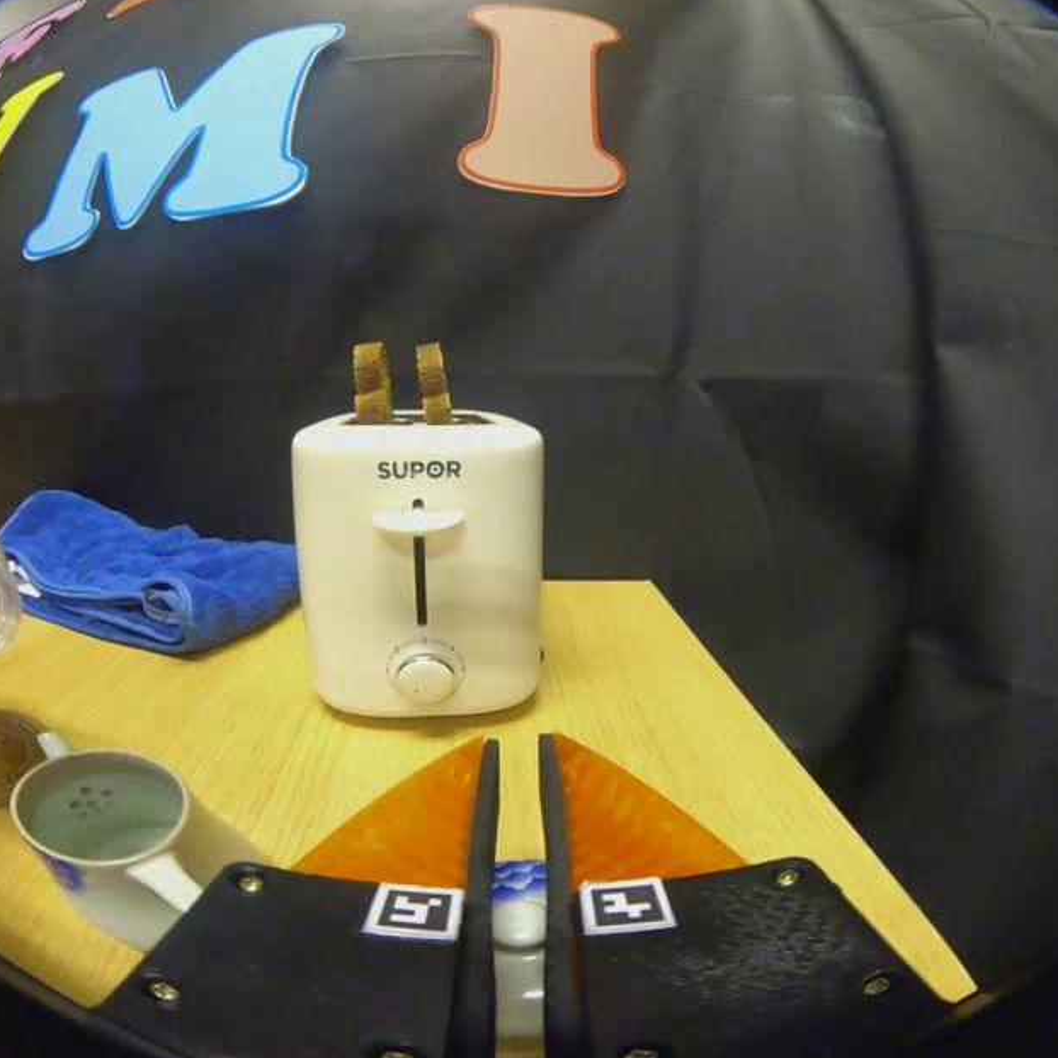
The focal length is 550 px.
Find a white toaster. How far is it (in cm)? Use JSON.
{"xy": [420, 494], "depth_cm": 23.0}
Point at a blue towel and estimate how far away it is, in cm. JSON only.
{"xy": [148, 587], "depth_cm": 30.8}
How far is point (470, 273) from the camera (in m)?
0.437
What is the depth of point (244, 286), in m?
0.401
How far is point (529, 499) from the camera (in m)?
0.250
